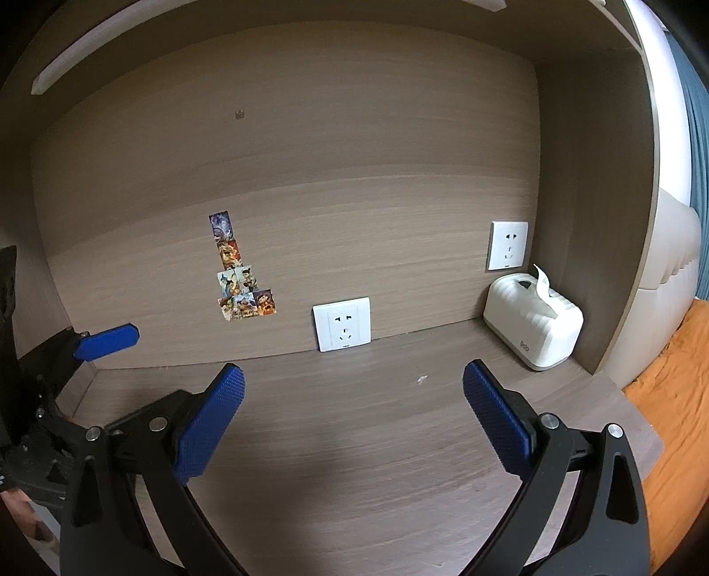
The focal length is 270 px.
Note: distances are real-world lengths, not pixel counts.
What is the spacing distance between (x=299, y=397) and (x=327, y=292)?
0.15m

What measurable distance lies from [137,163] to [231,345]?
31.9 centimetres

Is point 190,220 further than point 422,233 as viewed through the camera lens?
No

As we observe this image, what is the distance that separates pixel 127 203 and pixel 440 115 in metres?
0.45

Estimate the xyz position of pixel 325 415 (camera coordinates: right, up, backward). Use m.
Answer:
(-0.034, -0.158, -0.323)

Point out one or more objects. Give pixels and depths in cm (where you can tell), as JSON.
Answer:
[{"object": "white tissue box", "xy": [534, 325], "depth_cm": 32.8}, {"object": "orange bedcover", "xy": [673, 398]}]

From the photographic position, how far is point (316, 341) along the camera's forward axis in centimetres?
43.2

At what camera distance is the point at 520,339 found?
35.8cm

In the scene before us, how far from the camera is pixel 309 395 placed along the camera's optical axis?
0.35 meters

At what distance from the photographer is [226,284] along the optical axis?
360 millimetres

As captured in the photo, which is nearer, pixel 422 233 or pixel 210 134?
pixel 210 134

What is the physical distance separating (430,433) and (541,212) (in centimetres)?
40.5

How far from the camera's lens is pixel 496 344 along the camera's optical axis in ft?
1.34

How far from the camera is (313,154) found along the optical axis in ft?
0.99

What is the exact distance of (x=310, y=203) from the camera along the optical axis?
0.33 m

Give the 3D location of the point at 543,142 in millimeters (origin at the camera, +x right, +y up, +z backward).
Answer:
(328, 256, -328)

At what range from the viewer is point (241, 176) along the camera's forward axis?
0.30 m

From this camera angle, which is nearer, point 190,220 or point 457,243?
point 190,220
